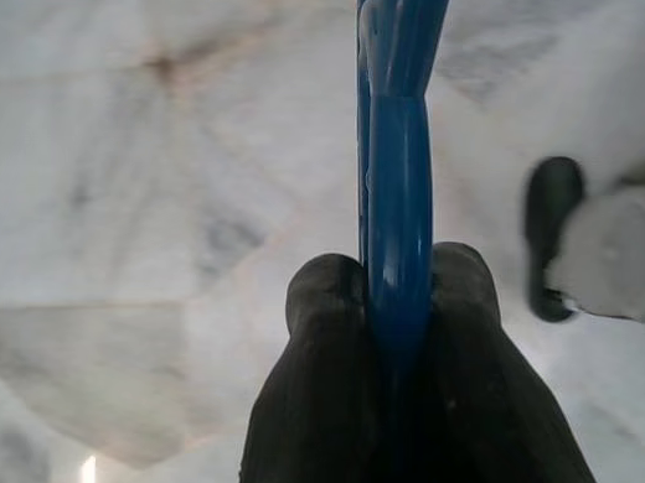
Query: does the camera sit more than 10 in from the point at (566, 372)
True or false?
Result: true
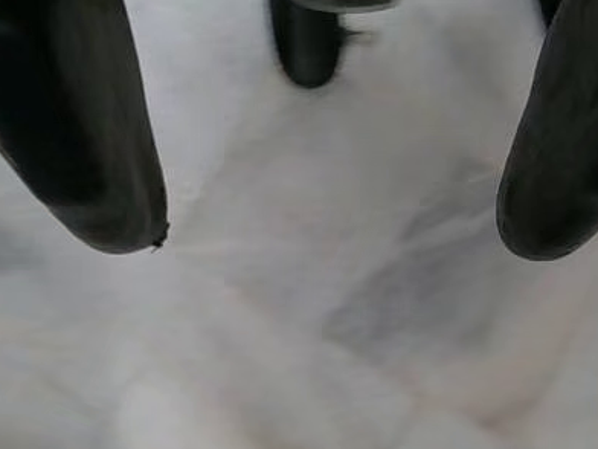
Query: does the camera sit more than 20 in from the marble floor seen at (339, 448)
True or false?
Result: true
